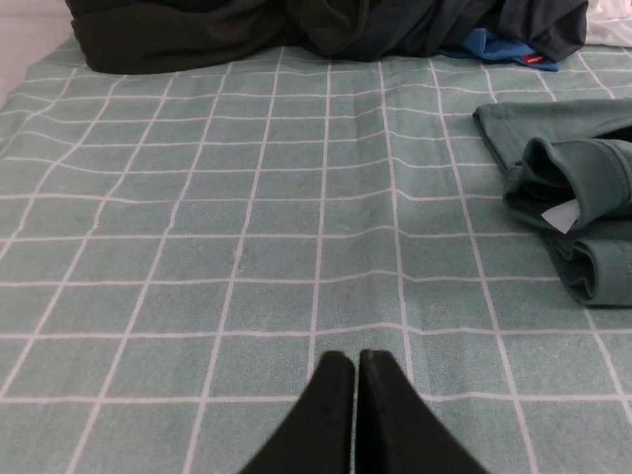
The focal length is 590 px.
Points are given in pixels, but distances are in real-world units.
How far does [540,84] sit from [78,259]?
0.390 metres

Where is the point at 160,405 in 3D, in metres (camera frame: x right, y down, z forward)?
(-0.069, 0.075, 0.269)

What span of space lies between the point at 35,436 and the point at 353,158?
0.262 meters

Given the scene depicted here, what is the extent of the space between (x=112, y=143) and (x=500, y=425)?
352 millimetres

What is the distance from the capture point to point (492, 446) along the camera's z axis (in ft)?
0.787

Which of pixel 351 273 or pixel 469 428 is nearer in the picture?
pixel 469 428

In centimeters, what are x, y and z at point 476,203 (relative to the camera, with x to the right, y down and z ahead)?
(10.3, -2.2, 37.5)

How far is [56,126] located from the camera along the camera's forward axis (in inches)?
19.09

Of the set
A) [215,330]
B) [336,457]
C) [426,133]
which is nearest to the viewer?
[336,457]

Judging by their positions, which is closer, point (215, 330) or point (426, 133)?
point (215, 330)

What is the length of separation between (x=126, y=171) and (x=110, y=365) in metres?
0.182

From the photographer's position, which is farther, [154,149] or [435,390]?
[154,149]

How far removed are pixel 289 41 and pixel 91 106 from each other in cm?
19.7

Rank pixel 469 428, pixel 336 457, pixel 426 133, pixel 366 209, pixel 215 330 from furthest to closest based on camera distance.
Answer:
pixel 426 133 > pixel 366 209 > pixel 215 330 > pixel 469 428 > pixel 336 457

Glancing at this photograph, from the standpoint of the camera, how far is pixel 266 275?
0.333m

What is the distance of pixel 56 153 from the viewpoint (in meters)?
0.450

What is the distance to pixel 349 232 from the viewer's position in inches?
14.13

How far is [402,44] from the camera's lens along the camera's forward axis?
0.554 meters

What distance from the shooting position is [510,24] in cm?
52.5

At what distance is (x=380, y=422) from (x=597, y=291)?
226mm

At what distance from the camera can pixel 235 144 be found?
45.6cm

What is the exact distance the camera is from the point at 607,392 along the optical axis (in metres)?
0.257

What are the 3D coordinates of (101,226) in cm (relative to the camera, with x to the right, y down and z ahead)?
(-13.4, -0.7, 37.9)
